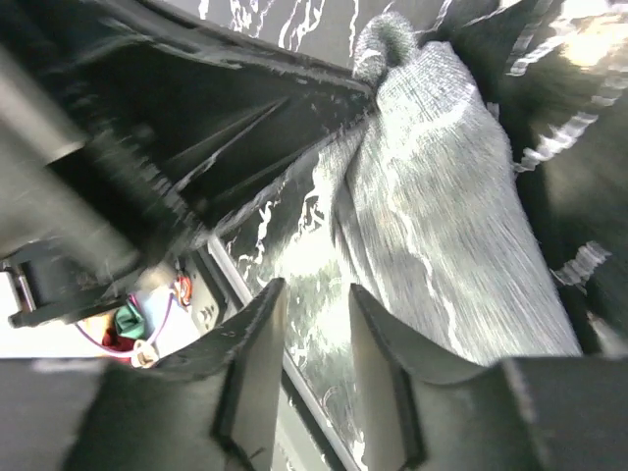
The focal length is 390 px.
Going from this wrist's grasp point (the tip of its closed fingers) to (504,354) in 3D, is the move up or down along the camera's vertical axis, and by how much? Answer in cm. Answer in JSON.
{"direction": "down", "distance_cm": 2.2}

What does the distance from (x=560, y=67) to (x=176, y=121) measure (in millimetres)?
117

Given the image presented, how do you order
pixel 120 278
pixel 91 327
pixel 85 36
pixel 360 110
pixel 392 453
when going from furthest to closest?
pixel 91 327 → pixel 360 110 → pixel 120 278 → pixel 85 36 → pixel 392 453

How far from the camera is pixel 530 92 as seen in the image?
0.405 ft

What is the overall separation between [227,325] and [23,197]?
57 millimetres

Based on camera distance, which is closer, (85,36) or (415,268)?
(85,36)

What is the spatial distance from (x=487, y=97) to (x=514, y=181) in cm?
3.1

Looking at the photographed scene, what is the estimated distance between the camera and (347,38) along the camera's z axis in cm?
17.4

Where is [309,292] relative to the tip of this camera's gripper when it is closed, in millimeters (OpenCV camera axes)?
(-4, 16, 107)

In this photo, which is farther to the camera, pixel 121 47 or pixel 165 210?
pixel 165 210

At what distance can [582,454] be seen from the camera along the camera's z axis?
0.094 ft

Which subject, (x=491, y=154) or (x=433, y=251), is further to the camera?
(x=433, y=251)

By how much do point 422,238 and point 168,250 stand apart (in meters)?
0.093

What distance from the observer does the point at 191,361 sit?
7.3 centimetres

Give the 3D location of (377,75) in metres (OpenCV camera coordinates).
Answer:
(0.021, -0.060, 0.139)

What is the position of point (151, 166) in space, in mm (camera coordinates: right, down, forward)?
(-47, -21, 108)

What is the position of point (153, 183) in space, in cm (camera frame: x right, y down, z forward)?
(-4.7, -1.6, 11.0)

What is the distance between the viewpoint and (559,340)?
0.125 meters

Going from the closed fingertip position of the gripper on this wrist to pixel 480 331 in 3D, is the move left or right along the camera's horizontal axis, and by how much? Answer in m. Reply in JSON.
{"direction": "right", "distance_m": 0.062}

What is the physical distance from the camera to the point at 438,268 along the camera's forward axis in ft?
0.488

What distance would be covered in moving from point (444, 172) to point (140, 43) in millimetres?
100

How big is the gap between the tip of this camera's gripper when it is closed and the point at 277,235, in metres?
0.123

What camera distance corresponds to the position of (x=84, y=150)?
0.321ft

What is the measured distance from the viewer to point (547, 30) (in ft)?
0.379

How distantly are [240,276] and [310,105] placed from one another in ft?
0.742

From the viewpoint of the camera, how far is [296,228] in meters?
0.246

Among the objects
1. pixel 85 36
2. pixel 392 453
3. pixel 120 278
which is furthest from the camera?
pixel 120 278
